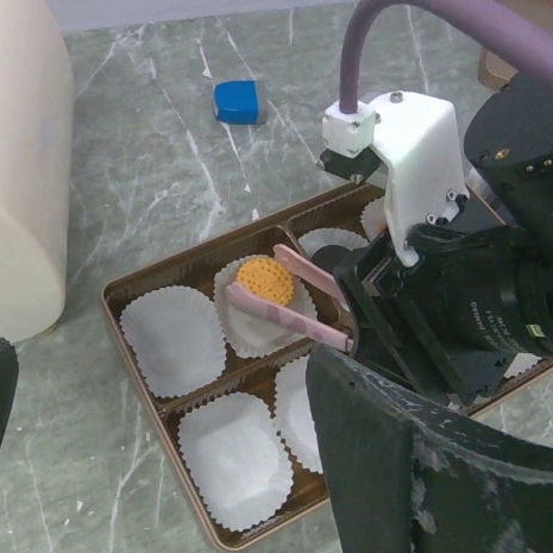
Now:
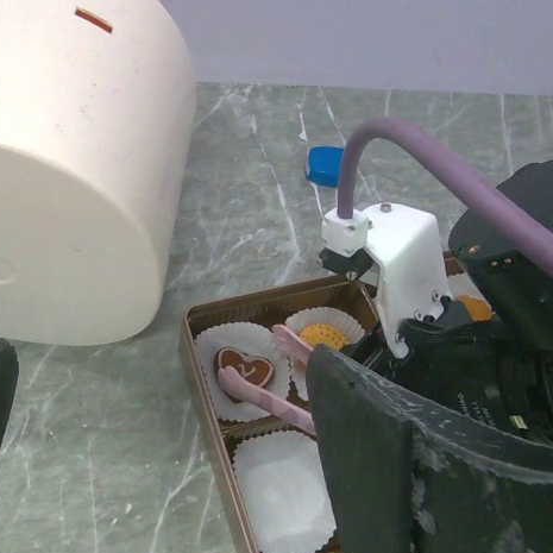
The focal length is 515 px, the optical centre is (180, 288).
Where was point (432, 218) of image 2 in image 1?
moved
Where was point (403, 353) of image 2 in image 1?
moved
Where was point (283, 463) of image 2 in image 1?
[232, 426]
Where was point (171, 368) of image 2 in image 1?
[102, 349]
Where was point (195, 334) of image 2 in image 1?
[119, 310]
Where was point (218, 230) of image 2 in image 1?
[130, 191]
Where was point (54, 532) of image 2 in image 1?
[4, 547]
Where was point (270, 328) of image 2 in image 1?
[200, 288]
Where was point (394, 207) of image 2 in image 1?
moved
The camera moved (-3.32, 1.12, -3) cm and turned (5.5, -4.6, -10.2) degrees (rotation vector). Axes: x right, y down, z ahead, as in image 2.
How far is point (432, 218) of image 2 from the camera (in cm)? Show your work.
Match in image 1: it moved, so can't triangulate
Estimated depth ~ 25.3 cm
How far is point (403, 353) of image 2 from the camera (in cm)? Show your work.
Match in image 1: it moved, so can't triangulate
Estimated depth ~ 25.6 cm
